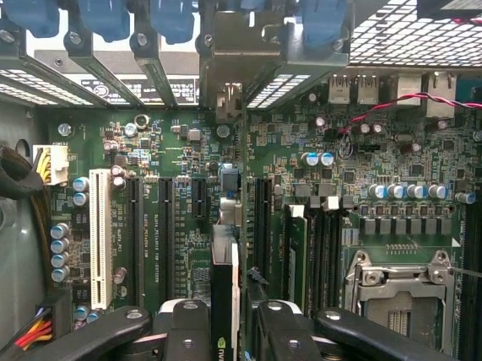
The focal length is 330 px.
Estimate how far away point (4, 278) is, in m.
0.175
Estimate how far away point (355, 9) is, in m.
0.107
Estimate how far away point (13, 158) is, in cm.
16.6
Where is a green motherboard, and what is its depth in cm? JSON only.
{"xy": [347, 182], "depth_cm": 21.7}
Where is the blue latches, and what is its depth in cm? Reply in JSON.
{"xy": [170, 5], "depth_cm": 8.9}
